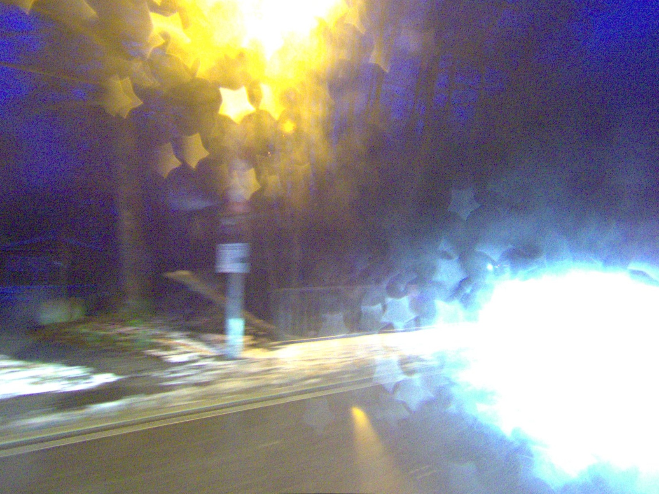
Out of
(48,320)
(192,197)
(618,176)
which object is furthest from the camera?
(618,176)

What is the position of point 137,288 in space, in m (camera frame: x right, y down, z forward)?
(-4.39, 0.92, 9.25)

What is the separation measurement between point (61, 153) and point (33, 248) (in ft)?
76.9

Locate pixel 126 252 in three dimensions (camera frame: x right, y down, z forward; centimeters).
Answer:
(-456, 12, 906)

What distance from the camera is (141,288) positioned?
929 cm

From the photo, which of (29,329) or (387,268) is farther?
(387,268)

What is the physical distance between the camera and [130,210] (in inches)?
354

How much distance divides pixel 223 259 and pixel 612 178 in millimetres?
27346

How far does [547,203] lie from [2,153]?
18.5 m

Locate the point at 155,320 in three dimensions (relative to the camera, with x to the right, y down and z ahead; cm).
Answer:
(-380, 153, 879)

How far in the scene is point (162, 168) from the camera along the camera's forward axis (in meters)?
21.1

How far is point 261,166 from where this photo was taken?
14.3 m

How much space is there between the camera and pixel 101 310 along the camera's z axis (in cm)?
933

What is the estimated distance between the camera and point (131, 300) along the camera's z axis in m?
9.19

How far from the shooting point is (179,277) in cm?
770

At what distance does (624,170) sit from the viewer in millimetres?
28777

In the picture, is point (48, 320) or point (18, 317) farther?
point (18, 317)

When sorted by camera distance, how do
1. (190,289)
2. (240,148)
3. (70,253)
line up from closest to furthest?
(240,148), (190,289), (70,253)

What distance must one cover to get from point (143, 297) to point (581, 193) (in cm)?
1548

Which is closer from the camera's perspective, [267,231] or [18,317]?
[18,317]

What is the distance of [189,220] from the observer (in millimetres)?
23581

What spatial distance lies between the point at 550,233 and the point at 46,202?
46.3 meters

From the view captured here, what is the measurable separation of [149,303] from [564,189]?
15.2 metres
